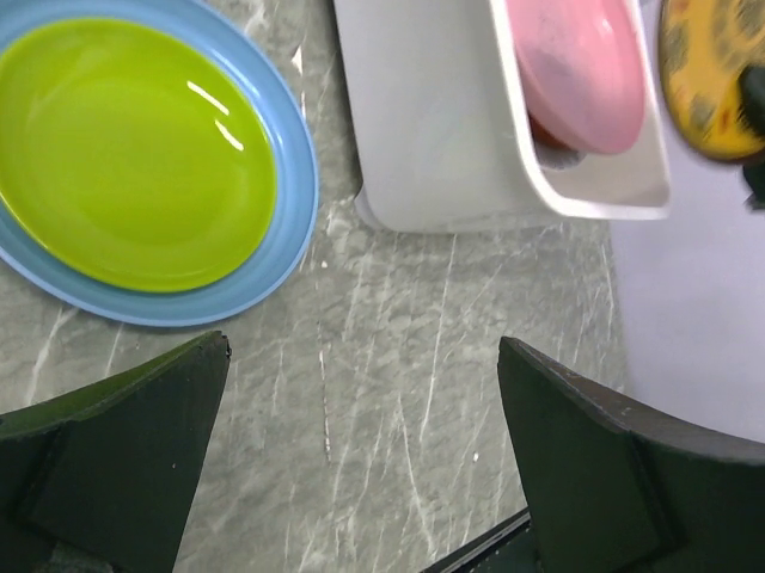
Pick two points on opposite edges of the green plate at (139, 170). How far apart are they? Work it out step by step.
True size: about 15.0 cm
Opposite edges: (138, 25), (138, 289)
Size in pixels = 289 - 25 = 264 px
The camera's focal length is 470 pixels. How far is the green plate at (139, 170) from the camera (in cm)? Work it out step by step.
Depth = focal length * true size / size in pixels = 470 * 15.0 / 264 = 26.7 cm
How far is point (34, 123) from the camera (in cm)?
22.8
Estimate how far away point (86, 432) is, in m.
0.078
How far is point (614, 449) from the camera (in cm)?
7.4
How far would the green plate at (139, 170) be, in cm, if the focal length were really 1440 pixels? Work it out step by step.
Depth = focal length * true size / size in pixels = 1440 * 15.0 / 264 = 81.8 cm
